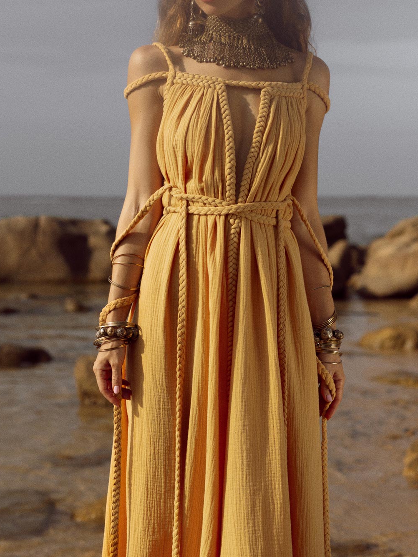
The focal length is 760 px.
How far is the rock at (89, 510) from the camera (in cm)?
459.4
